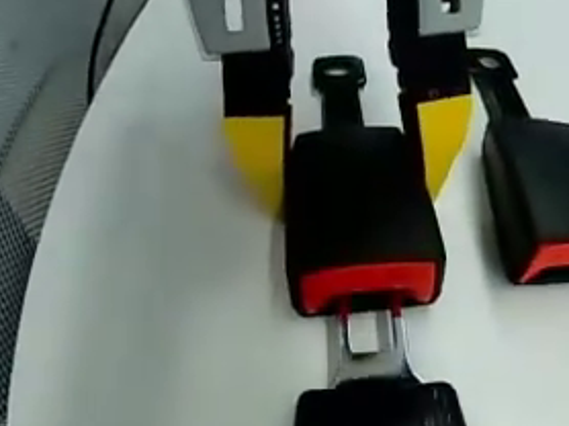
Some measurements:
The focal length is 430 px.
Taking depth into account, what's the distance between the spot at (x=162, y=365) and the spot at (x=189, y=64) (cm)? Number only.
19.1
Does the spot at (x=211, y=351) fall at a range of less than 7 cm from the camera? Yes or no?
No.
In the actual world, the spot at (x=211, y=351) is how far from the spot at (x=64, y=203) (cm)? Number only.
12.0
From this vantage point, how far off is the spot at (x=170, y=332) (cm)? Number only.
15.4
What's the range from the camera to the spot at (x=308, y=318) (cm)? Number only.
15.0
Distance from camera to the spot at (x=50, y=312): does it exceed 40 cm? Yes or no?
No.
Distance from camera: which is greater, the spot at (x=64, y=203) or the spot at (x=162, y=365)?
spot at (x=64, y=203)
